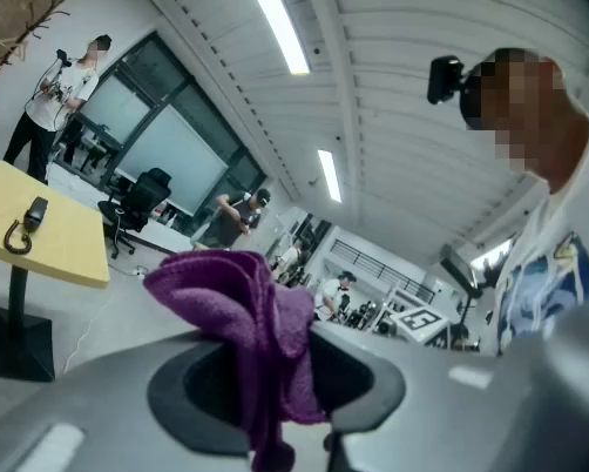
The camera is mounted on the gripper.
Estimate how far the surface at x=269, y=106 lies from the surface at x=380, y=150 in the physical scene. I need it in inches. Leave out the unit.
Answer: 65.1
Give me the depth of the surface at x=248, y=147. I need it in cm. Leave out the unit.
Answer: 312.2
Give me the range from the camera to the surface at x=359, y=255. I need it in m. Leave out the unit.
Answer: 5.104
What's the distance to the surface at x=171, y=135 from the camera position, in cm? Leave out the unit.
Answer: 201.3
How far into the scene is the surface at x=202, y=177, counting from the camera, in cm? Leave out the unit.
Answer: 273.5
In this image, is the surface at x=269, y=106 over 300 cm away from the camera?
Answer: No.
